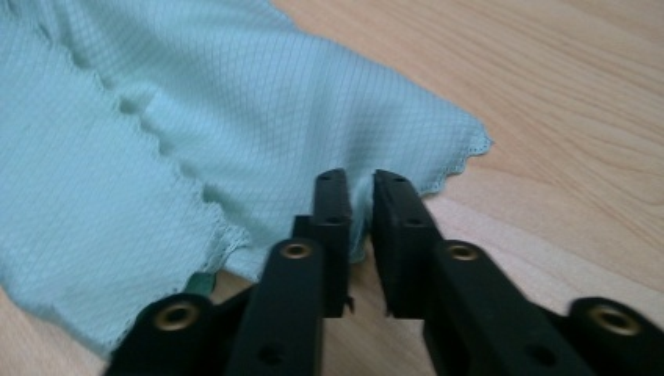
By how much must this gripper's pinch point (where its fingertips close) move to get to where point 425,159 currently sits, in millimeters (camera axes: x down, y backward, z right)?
(-16, 0, 22)

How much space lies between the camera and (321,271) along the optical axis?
64mm

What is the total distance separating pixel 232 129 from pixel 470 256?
8.8 centimetres

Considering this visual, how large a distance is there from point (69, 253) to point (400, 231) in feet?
0.279

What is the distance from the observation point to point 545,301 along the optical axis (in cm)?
11.1

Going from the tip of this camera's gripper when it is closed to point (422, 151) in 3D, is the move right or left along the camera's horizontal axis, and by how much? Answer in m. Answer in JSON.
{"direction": "right", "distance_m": 0.021}

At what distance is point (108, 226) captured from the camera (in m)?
0.093

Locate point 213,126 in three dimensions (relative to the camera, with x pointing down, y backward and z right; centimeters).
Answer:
(-2.2, -12.1, -4.2)

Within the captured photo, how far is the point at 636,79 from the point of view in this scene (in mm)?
149

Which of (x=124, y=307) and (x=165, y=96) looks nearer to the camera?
(x=124, y=307)

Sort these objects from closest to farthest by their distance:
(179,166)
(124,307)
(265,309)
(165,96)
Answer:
(265,309) → (124,307) → (179,166) → (165,96)

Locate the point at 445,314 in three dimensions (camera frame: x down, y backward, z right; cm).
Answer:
(2.4, -6.4, 2.2)

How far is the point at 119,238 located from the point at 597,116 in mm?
180

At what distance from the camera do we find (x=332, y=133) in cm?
11.2

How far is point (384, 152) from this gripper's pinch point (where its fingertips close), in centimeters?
2.0

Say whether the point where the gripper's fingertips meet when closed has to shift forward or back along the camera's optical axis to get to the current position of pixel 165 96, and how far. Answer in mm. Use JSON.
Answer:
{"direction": "forward", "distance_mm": 19}

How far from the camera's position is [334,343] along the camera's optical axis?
10.6 cm

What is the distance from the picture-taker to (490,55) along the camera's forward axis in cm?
15.5

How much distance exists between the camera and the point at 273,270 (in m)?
0.063

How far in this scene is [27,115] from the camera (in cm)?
11.3

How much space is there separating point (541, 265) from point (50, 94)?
180 millimetres

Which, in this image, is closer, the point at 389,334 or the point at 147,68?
the point at 389,334

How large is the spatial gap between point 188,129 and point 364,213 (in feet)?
0.228

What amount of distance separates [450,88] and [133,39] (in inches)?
5.12

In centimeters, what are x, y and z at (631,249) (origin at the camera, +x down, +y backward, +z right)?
(2.2, -11.8, 10.5)

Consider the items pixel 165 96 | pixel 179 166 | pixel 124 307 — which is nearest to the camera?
pixel 124 307

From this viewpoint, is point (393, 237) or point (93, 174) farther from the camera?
point (93, 174)
